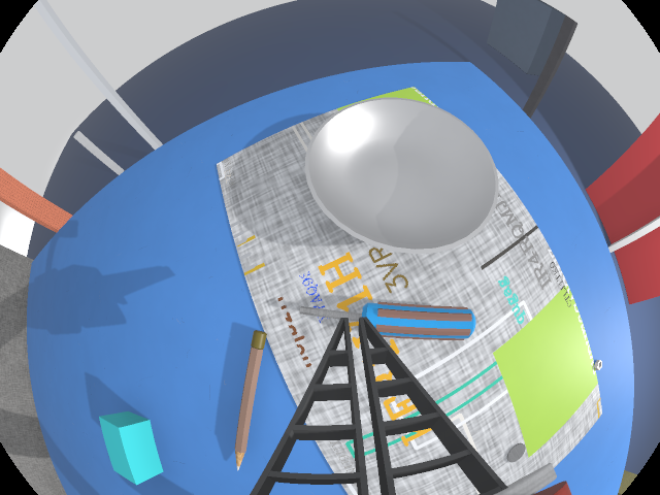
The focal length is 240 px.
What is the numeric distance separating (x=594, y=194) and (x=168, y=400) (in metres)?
1.776

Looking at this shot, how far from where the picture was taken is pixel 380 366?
0.499ft

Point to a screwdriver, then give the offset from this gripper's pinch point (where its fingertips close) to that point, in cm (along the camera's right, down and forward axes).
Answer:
(409, 320), offset (4.1, 1.4, 4.5)

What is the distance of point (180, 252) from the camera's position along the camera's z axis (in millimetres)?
207

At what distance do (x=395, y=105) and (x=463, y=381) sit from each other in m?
0.241

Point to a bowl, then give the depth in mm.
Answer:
[402,175], 196 mm

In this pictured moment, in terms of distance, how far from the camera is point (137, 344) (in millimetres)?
179

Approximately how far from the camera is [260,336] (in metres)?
0.160

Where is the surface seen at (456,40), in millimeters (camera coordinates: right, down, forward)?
(1138, -1863, 1351)

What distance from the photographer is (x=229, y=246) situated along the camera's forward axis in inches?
7.89

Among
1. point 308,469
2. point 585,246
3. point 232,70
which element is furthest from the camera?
point 232,70

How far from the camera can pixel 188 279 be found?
0.195 m

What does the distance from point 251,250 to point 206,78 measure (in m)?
2.201

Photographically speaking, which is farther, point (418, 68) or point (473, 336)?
point (418, 68)

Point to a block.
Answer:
(143,434)

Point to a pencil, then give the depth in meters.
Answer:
(249, 394), 0.146 meters

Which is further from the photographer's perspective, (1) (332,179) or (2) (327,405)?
(1) (332,179)

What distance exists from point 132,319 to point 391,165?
311mm

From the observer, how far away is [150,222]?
0.747ft

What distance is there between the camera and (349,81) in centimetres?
26.1

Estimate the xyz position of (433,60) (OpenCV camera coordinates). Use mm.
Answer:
(741, -1339, 1220)
